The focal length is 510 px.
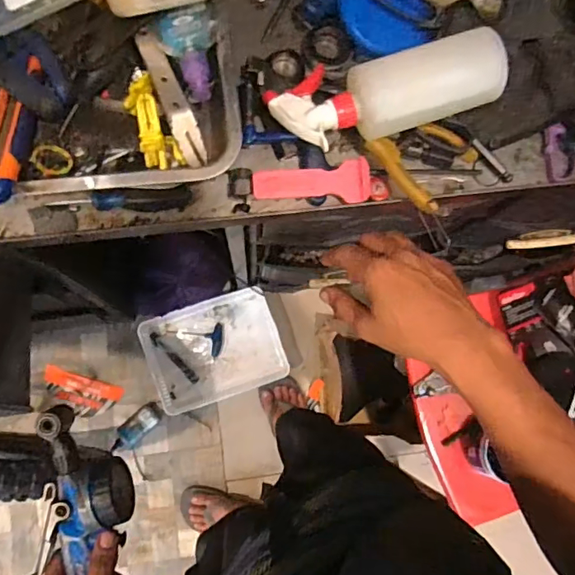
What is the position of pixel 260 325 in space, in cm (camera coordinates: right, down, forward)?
(-7.1, 9.9, 133.6)

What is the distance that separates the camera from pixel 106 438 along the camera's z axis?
1309 mm

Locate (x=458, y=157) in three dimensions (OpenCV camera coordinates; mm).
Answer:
(185, -140, 552)

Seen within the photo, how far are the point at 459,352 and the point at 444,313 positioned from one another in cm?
3.1

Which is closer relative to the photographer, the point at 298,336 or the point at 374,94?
the point at 374,94

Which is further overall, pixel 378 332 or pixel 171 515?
pixel 171 515

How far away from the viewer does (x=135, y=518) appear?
1312 millimetres

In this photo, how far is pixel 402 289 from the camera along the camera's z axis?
0.400m

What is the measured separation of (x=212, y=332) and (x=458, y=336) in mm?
1026

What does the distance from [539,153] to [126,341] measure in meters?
1.067

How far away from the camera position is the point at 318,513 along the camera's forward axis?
1.644 ft

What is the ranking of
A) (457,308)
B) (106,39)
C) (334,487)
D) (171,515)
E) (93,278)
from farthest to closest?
(171,515) → (93,278) → (334,487) → (106,39) → (457,308)

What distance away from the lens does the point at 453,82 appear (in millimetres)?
473

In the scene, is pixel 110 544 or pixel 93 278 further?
pixel 93 278

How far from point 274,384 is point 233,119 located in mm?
968

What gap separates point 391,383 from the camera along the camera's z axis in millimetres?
1368

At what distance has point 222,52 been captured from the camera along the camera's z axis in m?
0.462

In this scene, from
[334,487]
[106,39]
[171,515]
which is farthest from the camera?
[171,515]

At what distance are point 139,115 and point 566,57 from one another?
0.446 m

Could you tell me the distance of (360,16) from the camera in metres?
0.543

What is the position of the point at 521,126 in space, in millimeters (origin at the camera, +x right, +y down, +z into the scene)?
(258, -177, 559)

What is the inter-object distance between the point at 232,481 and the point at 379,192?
1.008m

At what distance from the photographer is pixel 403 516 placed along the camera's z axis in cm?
41.2
